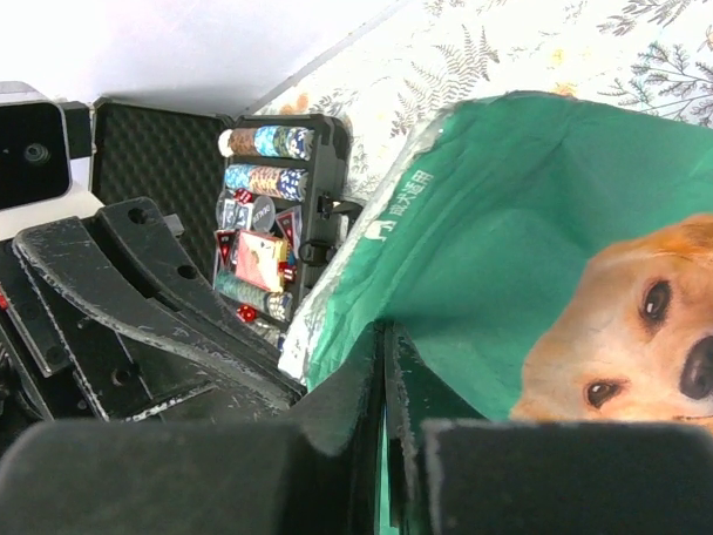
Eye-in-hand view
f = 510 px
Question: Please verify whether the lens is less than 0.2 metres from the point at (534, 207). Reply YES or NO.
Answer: YES

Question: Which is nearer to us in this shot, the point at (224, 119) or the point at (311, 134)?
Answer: the point at (311, 134)

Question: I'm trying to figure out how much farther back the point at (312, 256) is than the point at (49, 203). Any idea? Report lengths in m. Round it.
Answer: ~0.42 metres

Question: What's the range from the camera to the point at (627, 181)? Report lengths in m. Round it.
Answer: ~0.12 metres

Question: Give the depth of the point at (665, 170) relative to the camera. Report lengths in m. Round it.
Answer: ~0.12 metres

